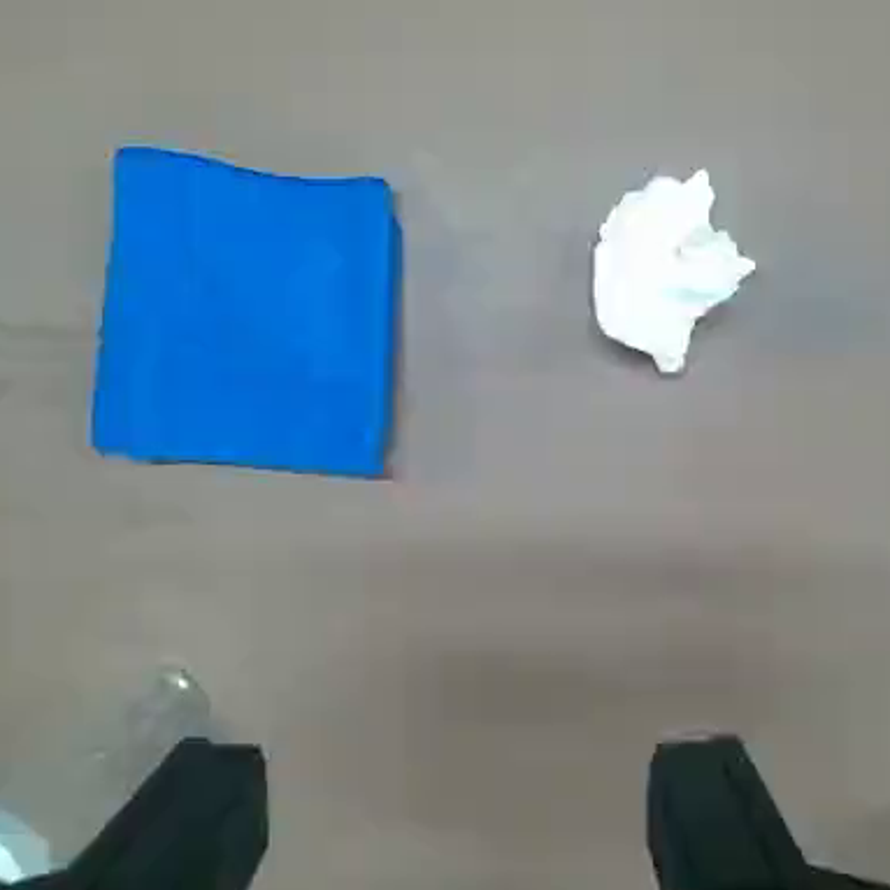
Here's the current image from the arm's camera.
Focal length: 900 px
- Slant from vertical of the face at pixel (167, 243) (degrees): 84
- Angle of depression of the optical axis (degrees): 83
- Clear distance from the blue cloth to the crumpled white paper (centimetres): 12
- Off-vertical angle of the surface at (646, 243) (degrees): 82
